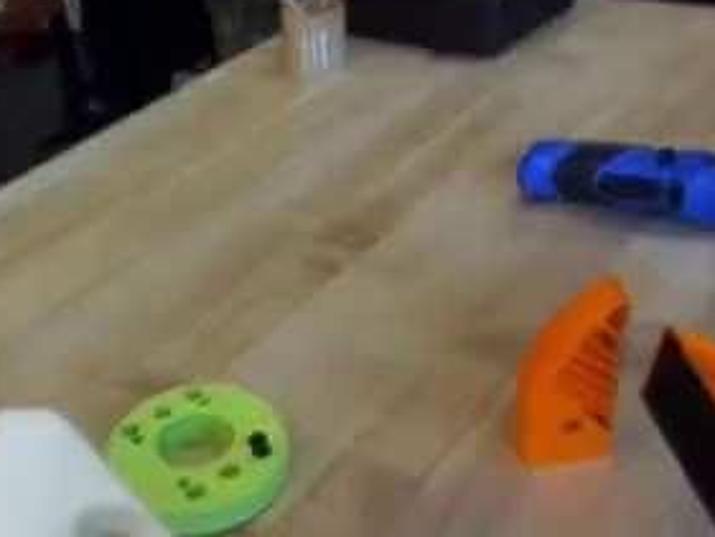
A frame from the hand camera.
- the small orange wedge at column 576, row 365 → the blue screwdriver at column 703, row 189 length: 22 cm
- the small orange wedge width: 4 cm
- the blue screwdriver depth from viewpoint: 56 cm
